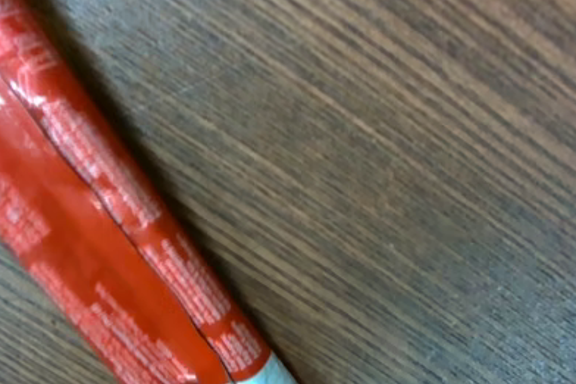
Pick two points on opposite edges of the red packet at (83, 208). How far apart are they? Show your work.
Physical size ≈ 2.8 cm
Edge pixels: (21, 261), (135, 166)
Size in the image = sqrt((135 - 21)^2 + (261 - 166)^2) = 148 px
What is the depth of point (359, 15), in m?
0.08
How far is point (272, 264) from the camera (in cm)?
9.0
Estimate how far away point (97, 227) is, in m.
0.09
